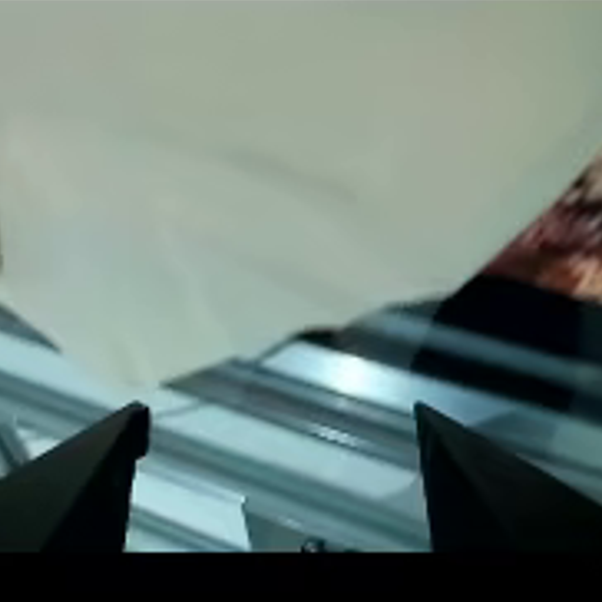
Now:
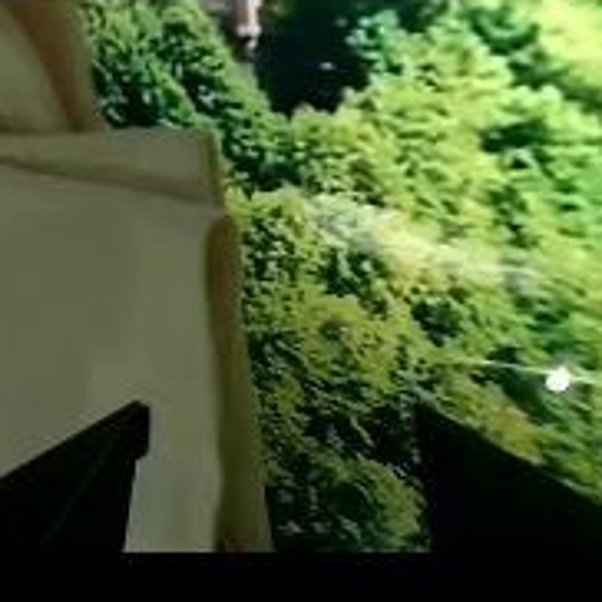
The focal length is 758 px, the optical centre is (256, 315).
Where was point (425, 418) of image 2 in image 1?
on the gripper
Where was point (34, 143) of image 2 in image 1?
out of view
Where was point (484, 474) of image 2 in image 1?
on the gripper
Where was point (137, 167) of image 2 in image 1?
out of view
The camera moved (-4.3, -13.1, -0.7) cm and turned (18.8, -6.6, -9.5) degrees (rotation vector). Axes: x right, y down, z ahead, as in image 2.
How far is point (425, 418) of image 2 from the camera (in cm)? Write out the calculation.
Match in image 1: it moves with the camera, so can't triangulate
Estimated depth ≈ 15.7 cm
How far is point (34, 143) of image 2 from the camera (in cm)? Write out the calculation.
Match in image 1: out of view, so can't triangulate
Estimated depth ≈ 24.2 cm
